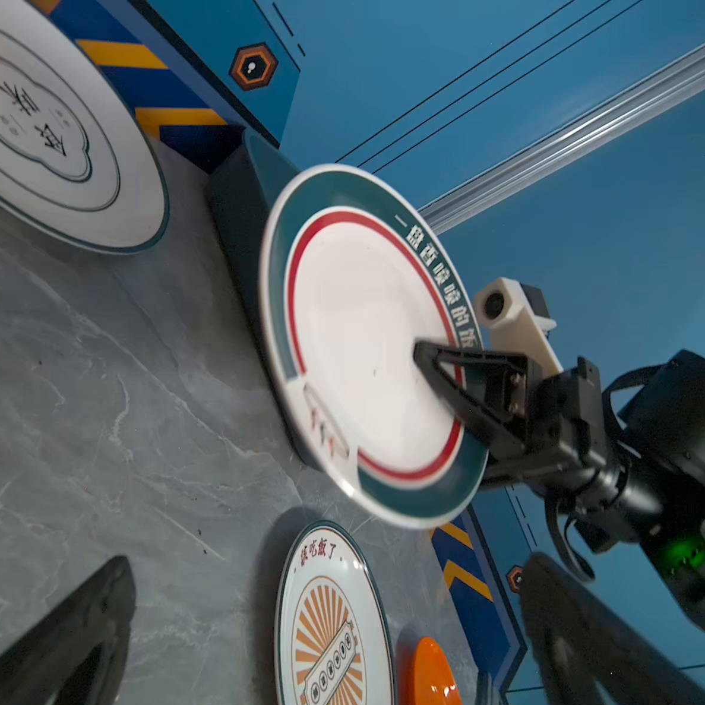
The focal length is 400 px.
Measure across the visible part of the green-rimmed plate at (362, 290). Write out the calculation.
Real span: about 16.5 cm
Edges: (327, 166), (421, 527)
Span in pixels = sqrt((421 - 327)^2 + (527 - 166)^2) = 373 px
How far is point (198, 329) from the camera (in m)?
0.331
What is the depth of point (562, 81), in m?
0.560
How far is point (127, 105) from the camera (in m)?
0.328
